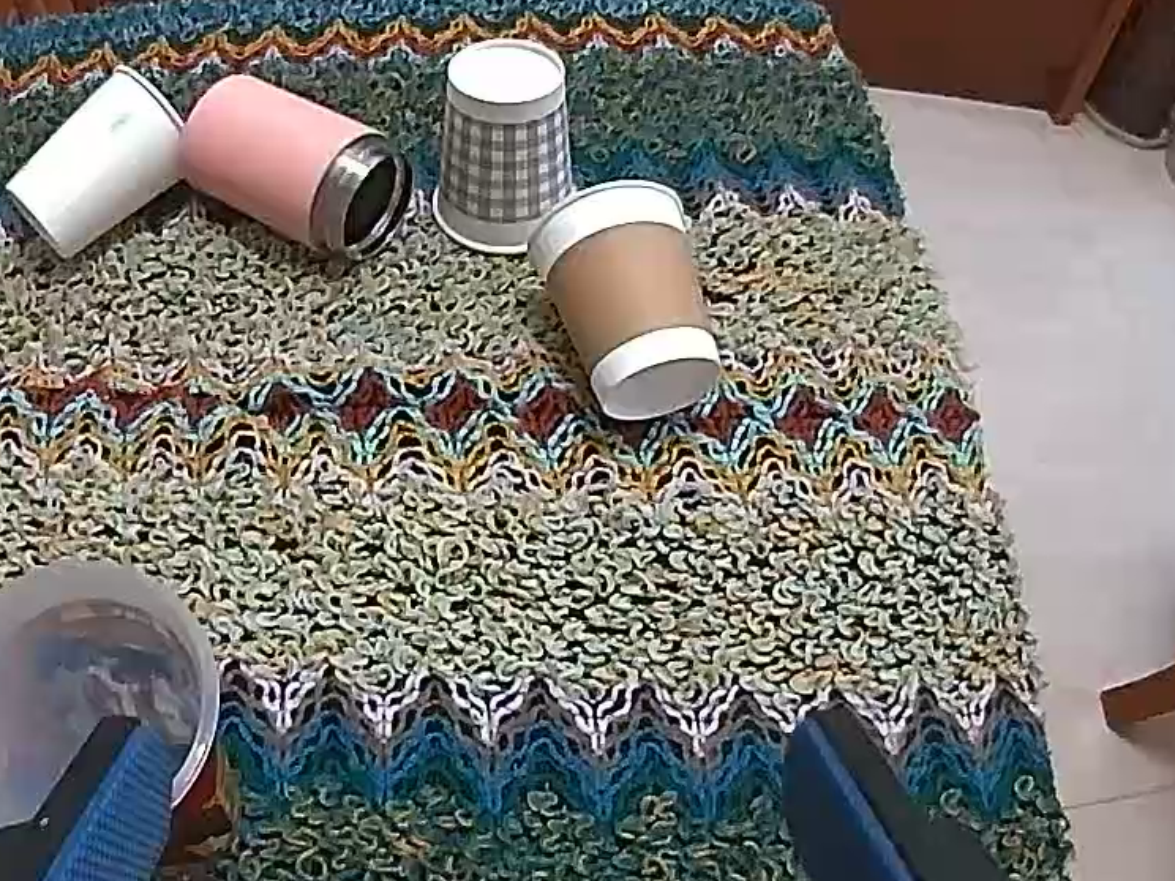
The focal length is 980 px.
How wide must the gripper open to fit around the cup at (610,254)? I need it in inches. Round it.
2 in
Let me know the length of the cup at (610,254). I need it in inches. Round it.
4 in
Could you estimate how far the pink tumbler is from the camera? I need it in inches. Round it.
16 in
